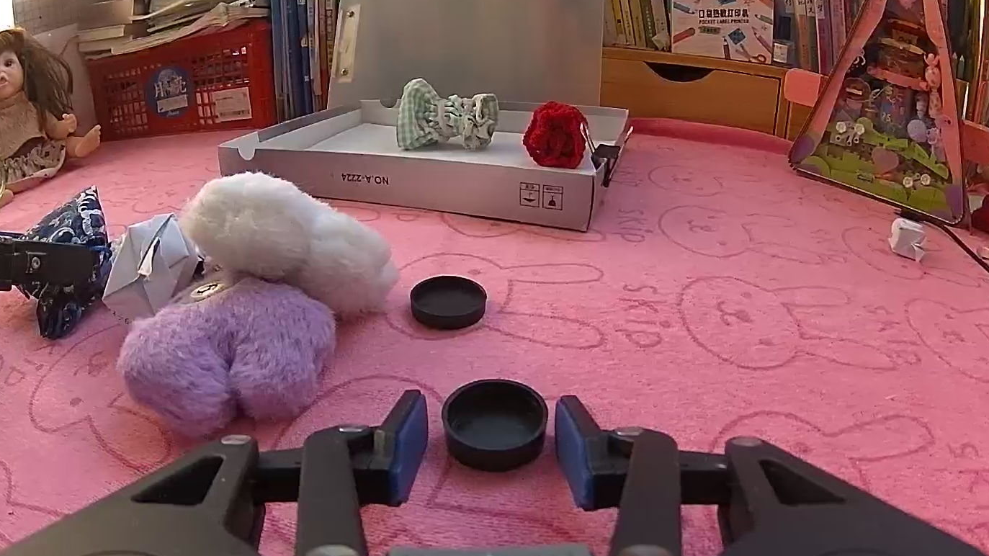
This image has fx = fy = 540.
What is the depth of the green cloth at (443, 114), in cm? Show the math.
Actual span ≈ 9.0 cm
Edges: (398, 114), (498, 114)
Span in the image = 498 - 398 = 100 px
Distance from the camera = focal length · actual span / span in the image = 540 · 9.0 / 100 = 48.6 cm
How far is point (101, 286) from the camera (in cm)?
23.4
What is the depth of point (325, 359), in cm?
19.4
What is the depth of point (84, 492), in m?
0.135
